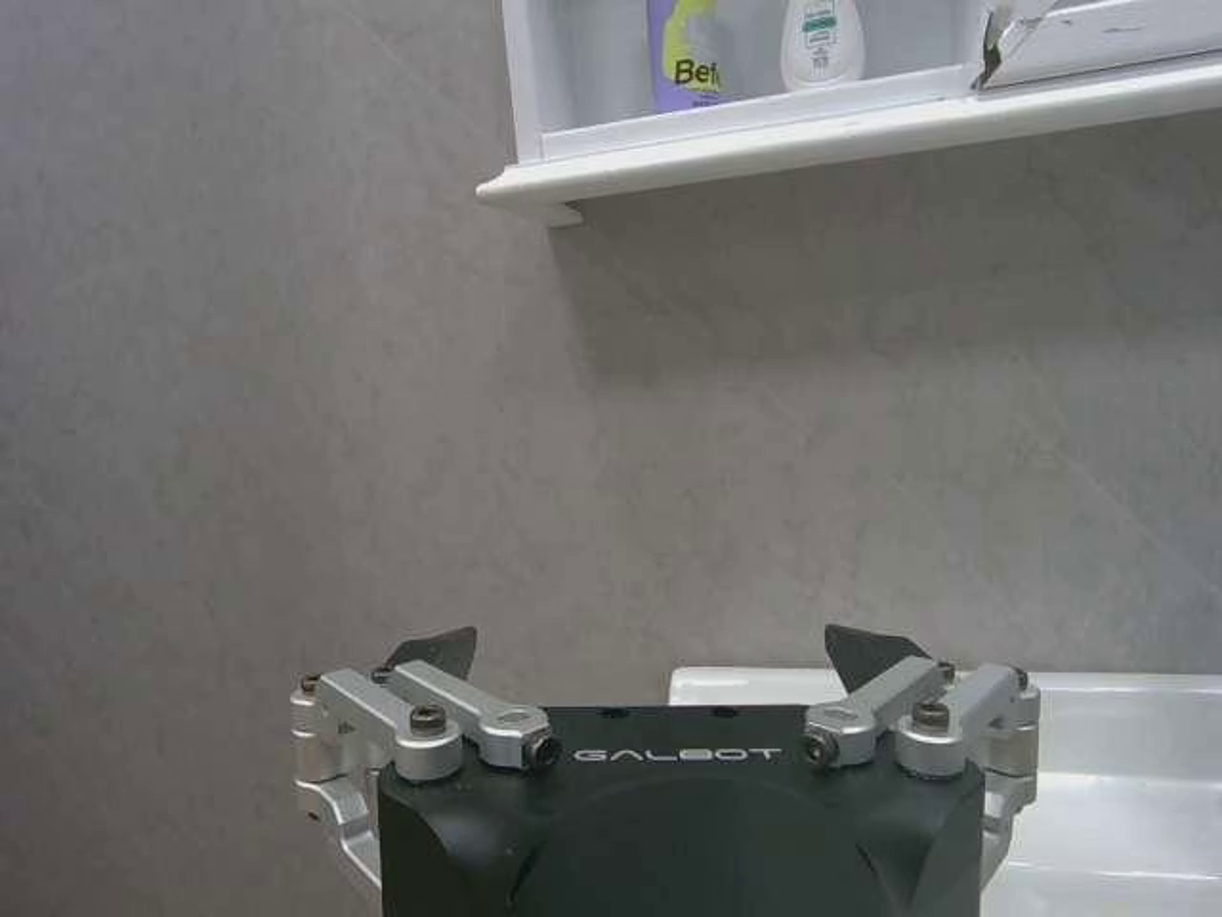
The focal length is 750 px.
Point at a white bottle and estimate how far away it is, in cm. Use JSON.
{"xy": [825, 39], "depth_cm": 44.0}
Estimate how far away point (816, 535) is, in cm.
57.8
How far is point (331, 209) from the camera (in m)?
0.634
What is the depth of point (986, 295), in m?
0.518
